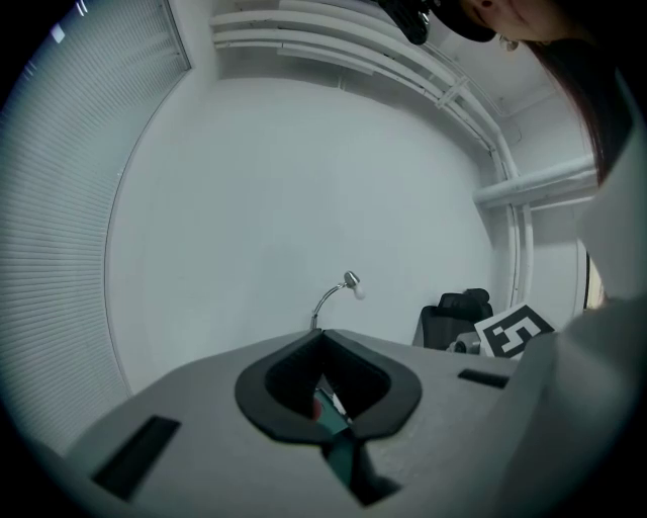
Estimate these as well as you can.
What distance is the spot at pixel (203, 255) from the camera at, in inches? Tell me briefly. The spot at pixel (203, 255) has a depth from the camera of 29.3 inches.
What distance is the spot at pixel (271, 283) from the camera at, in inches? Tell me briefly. The spot at pixel (271, 283) has a depth from the camera of 32.6 inches.
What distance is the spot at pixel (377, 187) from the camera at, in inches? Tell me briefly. The spot at pixel (377, 187) has a depth from the camera of 38.9 inches.
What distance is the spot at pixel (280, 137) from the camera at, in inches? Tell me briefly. The spot at pixel (280, 137) has a depth from the camera of 33.9 inches.
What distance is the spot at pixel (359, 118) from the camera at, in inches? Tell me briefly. The spot at pixel (359, 118) has a depth from the camera of 39.4 inches.
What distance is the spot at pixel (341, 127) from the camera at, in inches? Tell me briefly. The spot at pixel (341, 127) has a depth from the camera of 37.8 inches.
